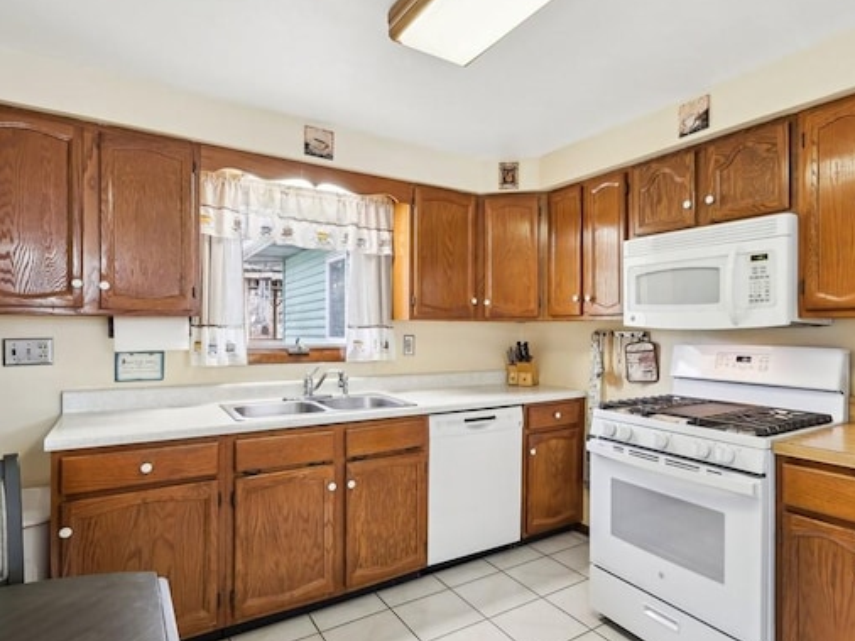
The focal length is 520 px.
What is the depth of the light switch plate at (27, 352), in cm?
224.4
